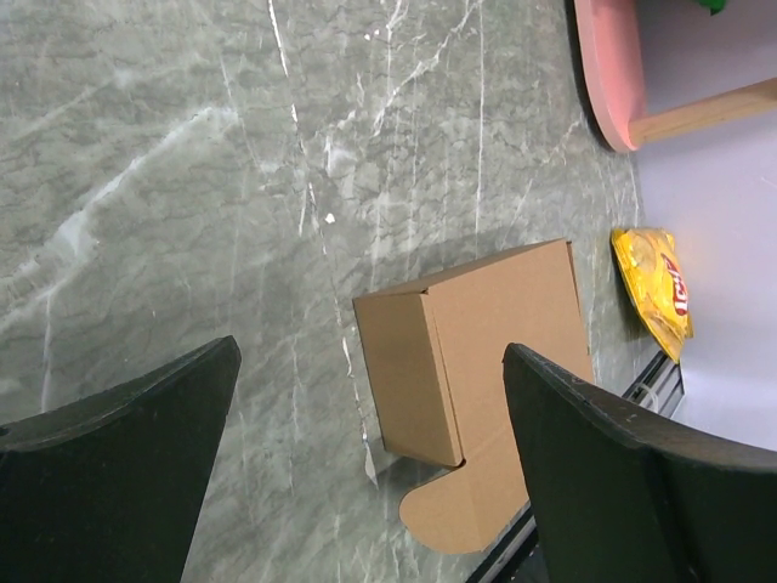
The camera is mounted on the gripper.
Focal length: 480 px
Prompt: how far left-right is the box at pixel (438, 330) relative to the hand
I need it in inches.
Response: Right by 1.2 inches

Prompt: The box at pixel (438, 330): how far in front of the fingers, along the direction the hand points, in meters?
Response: Around 0.055 meters

